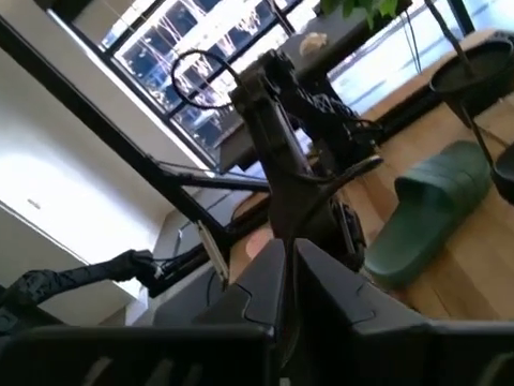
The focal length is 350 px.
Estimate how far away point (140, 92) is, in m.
3.660
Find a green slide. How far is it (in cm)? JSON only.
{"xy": [442, 188], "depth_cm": 46.8}
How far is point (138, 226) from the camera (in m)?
3.752
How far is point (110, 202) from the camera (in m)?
3.610
